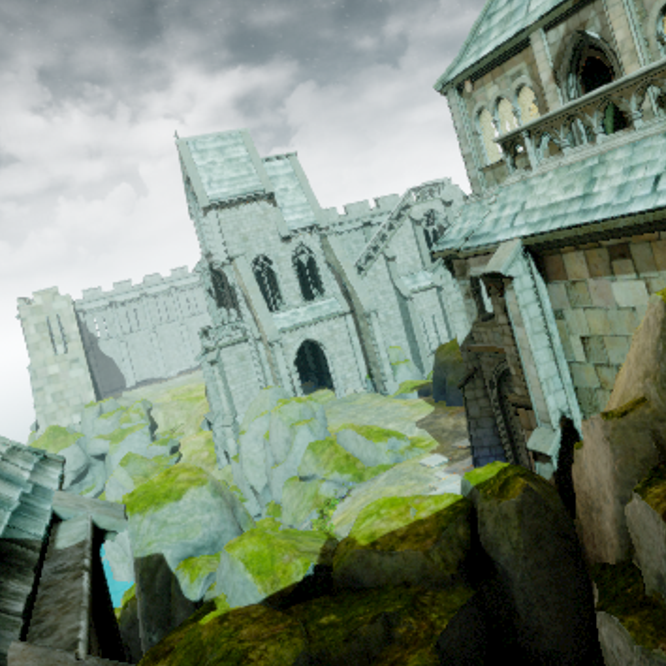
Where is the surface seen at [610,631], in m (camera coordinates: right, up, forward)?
(3.51, -3.68, 8.27)

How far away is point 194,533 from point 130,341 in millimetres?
63686

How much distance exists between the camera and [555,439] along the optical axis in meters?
14.2

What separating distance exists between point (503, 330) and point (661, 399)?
7.69 m

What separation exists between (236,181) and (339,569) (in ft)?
114

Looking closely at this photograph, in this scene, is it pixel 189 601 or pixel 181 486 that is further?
pixel 181 486

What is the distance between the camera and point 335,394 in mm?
46047

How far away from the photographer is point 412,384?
40.1 m

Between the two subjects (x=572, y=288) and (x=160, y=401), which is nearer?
(x=572, y=288)

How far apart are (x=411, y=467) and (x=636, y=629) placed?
18.9m

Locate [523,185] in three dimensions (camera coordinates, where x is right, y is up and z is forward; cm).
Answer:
(471, 371, 1453)

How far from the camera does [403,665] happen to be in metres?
9.31

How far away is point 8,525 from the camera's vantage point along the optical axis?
5.98m

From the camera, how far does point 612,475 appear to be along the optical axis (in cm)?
917

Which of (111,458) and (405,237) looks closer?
(405,237)

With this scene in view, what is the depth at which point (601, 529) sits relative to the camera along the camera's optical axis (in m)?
9.95

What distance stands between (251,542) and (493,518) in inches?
182

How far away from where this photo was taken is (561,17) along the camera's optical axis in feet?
48.8

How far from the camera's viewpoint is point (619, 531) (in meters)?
9.20

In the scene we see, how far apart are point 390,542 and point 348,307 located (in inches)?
1308

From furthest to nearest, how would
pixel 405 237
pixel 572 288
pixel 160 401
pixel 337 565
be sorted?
pixel 160 401
pixel 405 237
pixel 572 288
pixel 337 565

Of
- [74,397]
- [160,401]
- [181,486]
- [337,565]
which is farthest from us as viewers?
[160,401]

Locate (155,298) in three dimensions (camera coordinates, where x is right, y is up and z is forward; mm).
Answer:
(-22288, 4795, 75248)
